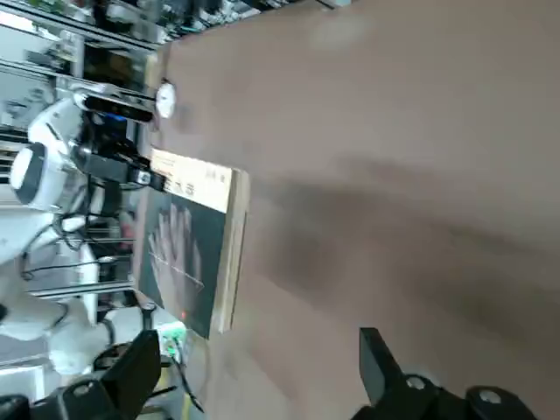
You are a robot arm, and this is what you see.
The spot at <342, 44> has a depth from the camera of 25.7 inches.
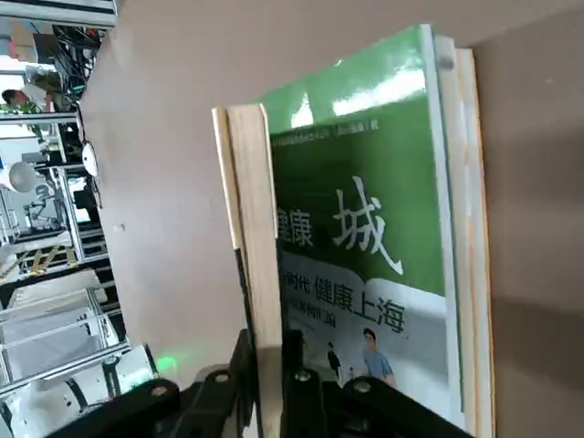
The spot at <30, 402> has a depth from the camera of 40.9 inches.
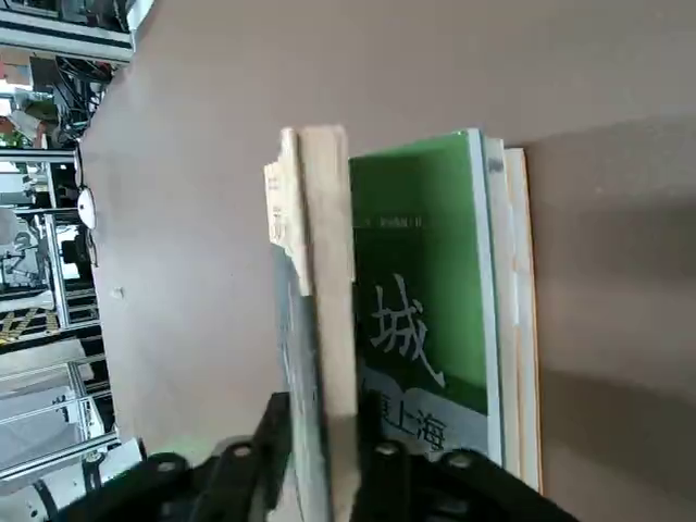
The green cover at <419, 273> has a depth from the camera of 7.4 inches.
